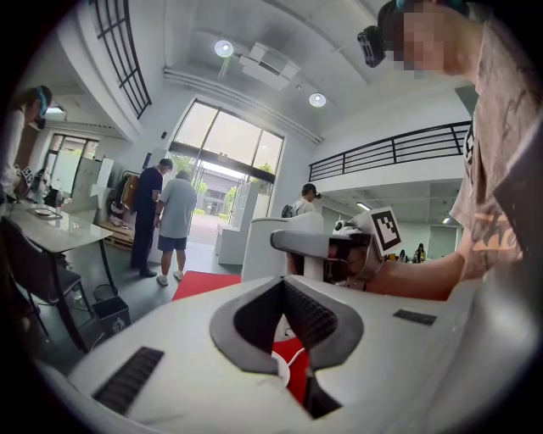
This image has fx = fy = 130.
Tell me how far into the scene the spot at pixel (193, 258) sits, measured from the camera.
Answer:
2.07 m
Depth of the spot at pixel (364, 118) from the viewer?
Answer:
2.69 m
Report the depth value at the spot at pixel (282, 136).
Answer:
3.92 m
